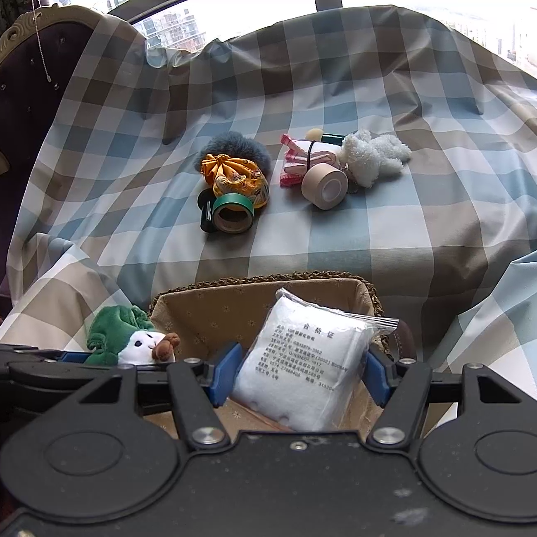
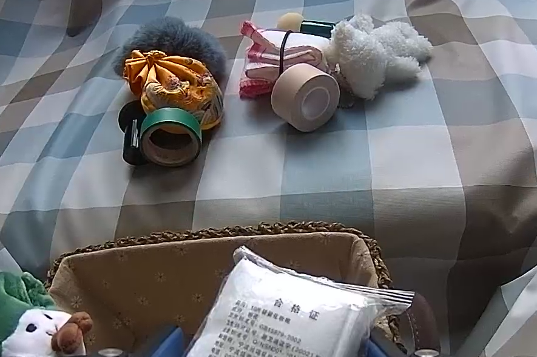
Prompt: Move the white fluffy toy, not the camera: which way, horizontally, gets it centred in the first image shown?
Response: left

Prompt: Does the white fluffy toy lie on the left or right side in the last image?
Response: right

